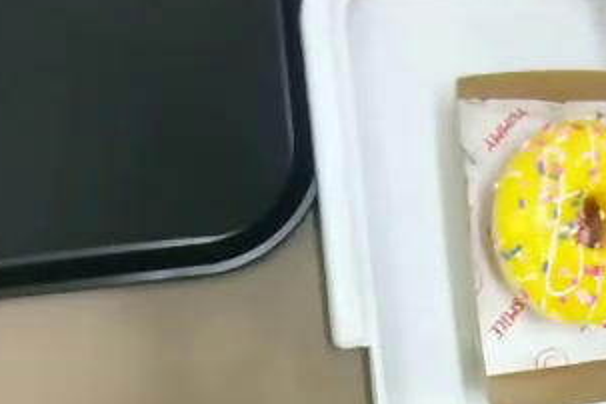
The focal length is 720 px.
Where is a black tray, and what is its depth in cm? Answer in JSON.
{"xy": [37, 75], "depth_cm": 28.6}
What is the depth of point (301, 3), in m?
0.301
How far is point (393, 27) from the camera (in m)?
0.310
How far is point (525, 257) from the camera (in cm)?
29.9
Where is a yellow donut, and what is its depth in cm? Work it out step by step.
Position in the image: (583, 207)
Edge pixels: (585, 121), (585, 323)
Size in the image = 323 - 121 = 202 px
True size ~ 8.9 cm
Depth = focal length * true size / size in the image = 720 * 8.9 / 202 = 31.7 cm
